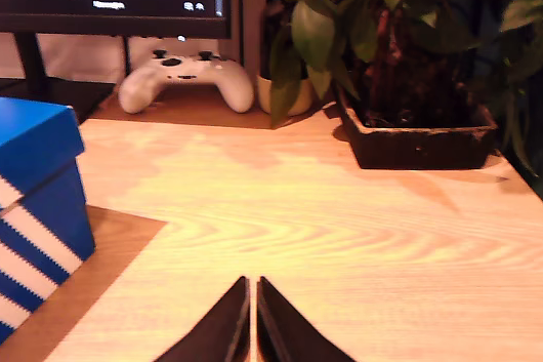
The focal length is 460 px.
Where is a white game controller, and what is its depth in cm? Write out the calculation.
Position in the image: (164, 71)
Endpoints: (122, 82), (249, 81)
Apparent span = sqrt((249 - 122)**2 + (82 - 81)**2) = 127 px
Physical span ~ 15.1 cm
Distance from the camera = focal length * physical span / apparent span = 460 * 15.1 / 127 = 54.7 cm
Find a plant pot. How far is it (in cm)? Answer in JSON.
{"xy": [465, 148], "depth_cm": 42.4}
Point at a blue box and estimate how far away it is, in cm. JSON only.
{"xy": [0, 230], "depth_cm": 25.2}
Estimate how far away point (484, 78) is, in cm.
47.3
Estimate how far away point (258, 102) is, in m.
0.571
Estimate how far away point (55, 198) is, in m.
0.289
